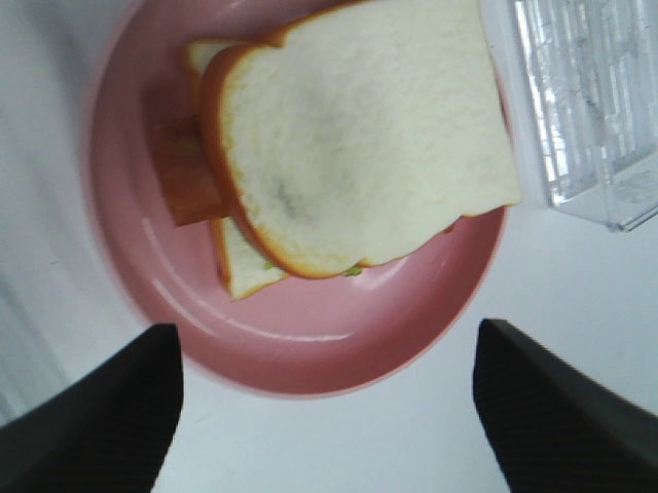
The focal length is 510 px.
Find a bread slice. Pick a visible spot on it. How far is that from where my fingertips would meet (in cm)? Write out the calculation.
Where the fingertips would meet: pixel (326, 357), depth ≈ 12.1 cm
Bread slice: pixel (355, 136), depth ≈ 19.3 cm
Ahead = object depth - fingertip depth = 19.3 - 12.1 = 7.2 cm
Right of the fingertips ≈ 1.1 cm
Down from the fingertips ≈ -6.5 cm
Straight-line distance = sqrt(ahead^2 + right^2 + down^2) = sqrt(7.2^2 + 1.1^2 + (-6.5)^2) = 9.8 cm
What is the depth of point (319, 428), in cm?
28.1
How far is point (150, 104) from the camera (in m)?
0.21
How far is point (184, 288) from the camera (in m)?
0.23
